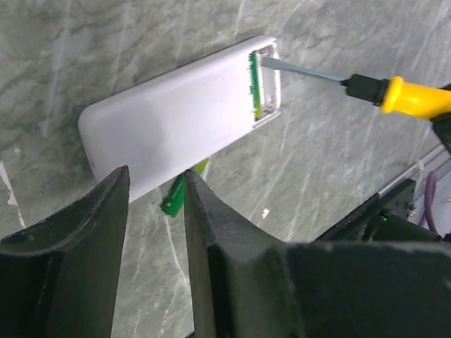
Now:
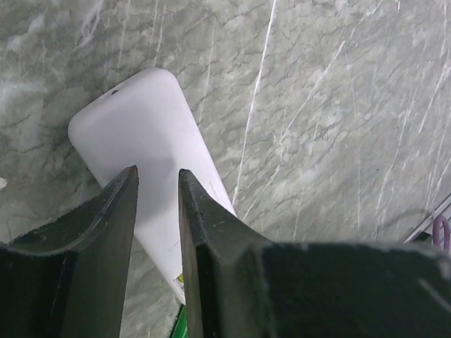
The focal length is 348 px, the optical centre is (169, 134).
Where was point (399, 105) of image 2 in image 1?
[394, 34]
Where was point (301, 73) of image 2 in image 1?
out of view
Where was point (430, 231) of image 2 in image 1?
[416, 179]
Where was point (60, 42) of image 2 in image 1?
out of view
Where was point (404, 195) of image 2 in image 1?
[392, 134]
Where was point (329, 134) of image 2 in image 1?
[322, 46]
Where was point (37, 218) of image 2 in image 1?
[17, 57]
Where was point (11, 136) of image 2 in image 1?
out of view
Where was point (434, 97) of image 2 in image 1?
[430, 36]
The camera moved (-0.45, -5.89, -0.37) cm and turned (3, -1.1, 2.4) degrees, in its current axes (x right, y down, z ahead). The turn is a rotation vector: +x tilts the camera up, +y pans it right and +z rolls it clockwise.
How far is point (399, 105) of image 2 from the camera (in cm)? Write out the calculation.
In image 1: (394, 34)
Lens distortion: small
With the camera's turn undone = (394, 34) rotated by (-3, 1.1, -2.4) degrees = (396, 43)
Disparity in y = 43 - 105 = -62 px
Pixels from centre = 43 - 134 = -91 px
Depth = (focal length × move down - pixels from centre × move ahead) / disparity = (348 × (-5.89) - (-91) × (-0.37)) / (-62) = (-2049.72 - 33.67) / (-62) = -2083.39 / (-62) = 33.6 cm
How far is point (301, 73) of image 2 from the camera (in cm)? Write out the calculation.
In image 1: out of view, so can't triangulate
Depth ≈ 23.4 cm
